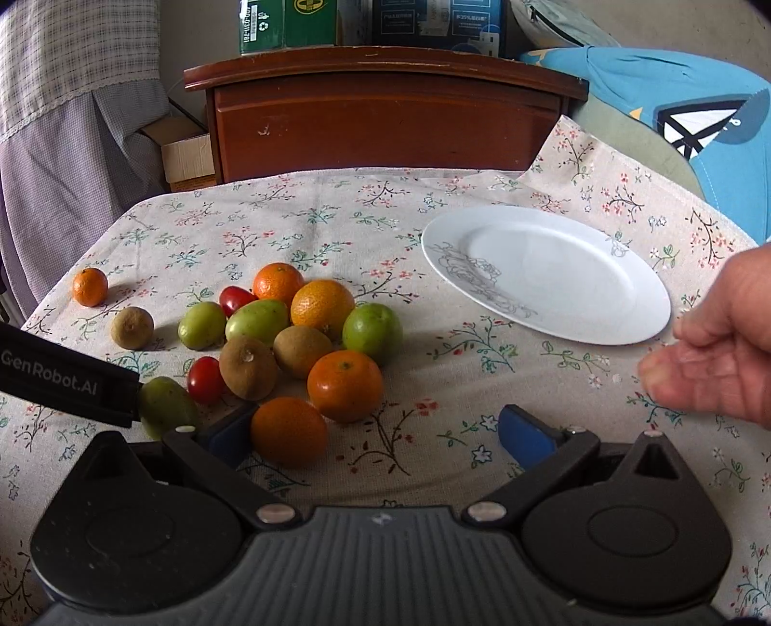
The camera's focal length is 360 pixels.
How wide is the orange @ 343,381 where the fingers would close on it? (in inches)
approx. 1.3 inches
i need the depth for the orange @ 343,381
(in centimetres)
approx. 14.5 centimetres
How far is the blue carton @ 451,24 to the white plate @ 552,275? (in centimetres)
approx. 51.0 centimetres
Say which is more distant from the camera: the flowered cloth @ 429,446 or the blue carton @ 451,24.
the blue carton
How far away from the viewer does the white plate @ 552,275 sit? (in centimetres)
approx. 25.0 centimetres
